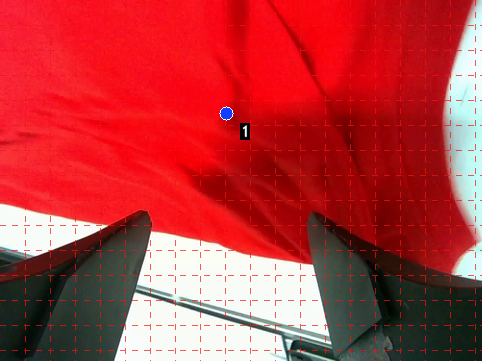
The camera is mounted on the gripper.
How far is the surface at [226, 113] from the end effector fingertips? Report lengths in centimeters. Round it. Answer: 6 centimetres
